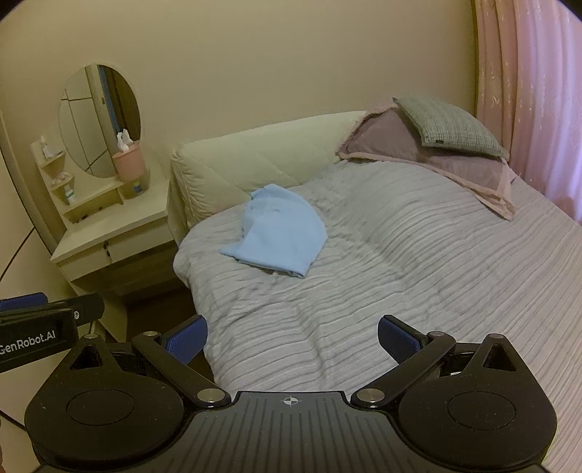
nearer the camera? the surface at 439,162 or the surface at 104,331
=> The surface at 439,162 is nearer.
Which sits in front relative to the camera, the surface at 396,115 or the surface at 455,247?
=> The surface at 455,247, I think.
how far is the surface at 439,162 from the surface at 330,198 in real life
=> About 0.460 m apart.
